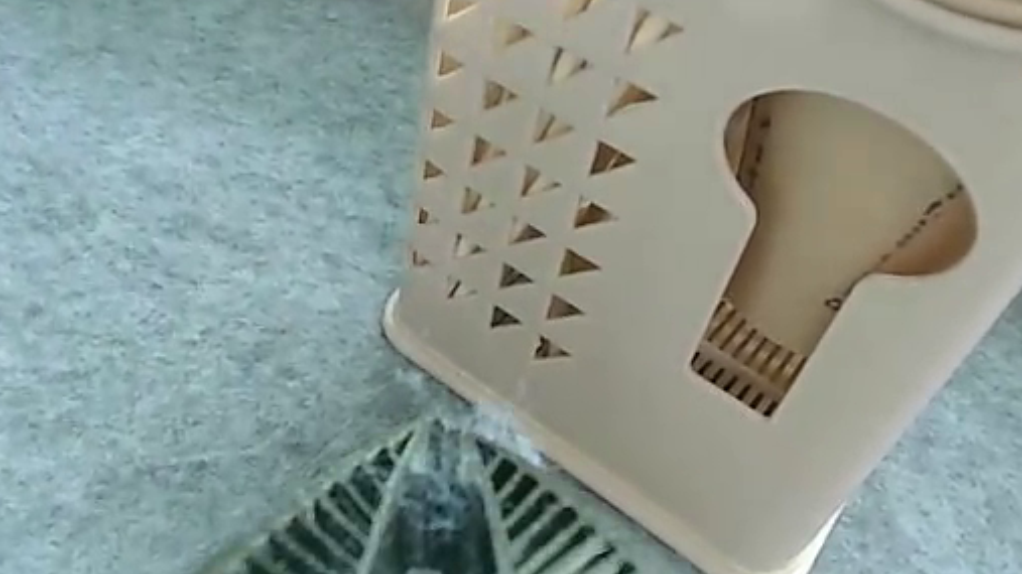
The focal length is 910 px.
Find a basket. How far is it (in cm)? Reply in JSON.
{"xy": [644, 192], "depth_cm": 19.7}
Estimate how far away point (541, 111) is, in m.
0.204
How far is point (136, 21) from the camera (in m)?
0.384
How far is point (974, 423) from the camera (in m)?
0.305
